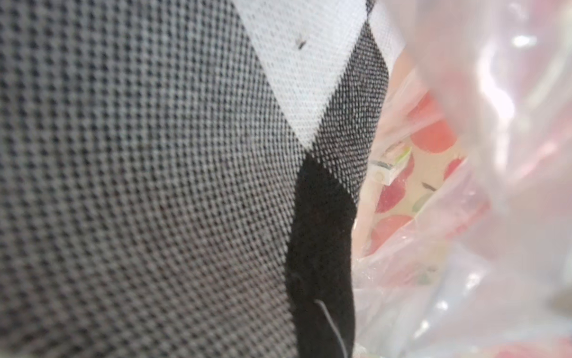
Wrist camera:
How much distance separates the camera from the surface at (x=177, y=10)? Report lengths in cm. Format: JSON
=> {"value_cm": 6.8}
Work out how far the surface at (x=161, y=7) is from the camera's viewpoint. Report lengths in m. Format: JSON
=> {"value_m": 0.066}
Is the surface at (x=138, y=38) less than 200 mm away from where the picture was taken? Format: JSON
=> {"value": true}
